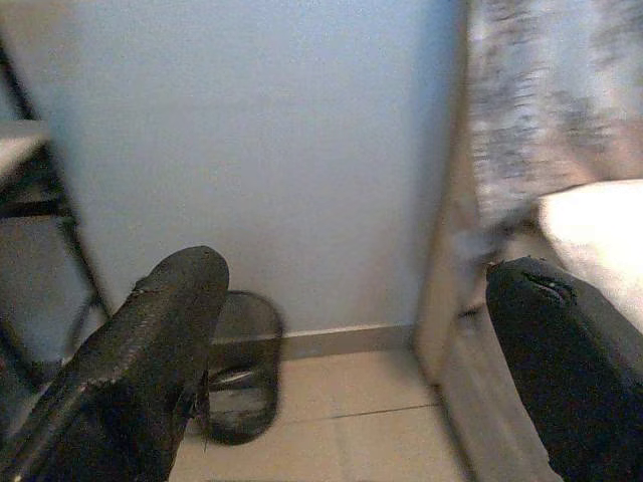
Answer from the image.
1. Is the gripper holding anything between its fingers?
No, there's nothing between the fingers.
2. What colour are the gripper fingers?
The gripper fingers are black.
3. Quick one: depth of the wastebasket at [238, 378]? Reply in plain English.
That's 0.958 m.
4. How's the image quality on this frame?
Blurry, grainy and fairly dim.
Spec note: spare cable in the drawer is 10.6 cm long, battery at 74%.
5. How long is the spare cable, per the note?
10.6 cm
